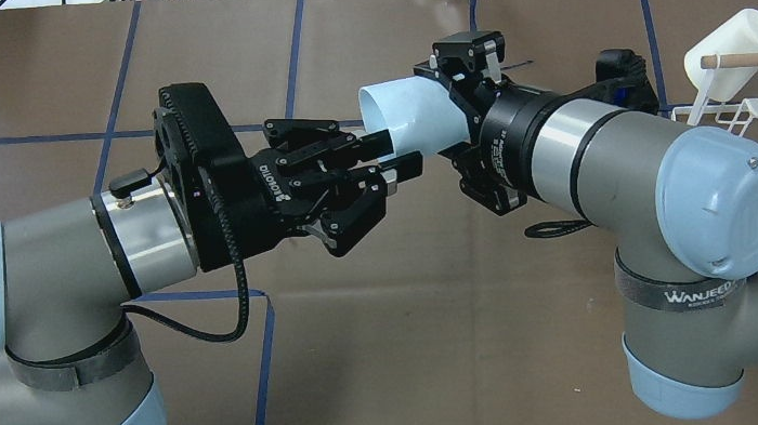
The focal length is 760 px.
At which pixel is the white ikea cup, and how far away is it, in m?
(745, 30), 0.817 m
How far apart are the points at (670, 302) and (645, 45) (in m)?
0.67
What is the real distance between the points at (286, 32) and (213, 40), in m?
0.10
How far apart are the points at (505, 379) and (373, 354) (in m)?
0.15
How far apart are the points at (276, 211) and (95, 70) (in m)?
0.68
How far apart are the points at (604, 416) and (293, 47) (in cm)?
65.5
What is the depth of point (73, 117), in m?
1.03
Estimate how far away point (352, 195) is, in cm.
57.9
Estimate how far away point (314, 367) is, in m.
0.86
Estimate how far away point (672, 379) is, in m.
0.48
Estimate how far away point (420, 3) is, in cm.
107.3
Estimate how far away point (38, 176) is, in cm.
98.6
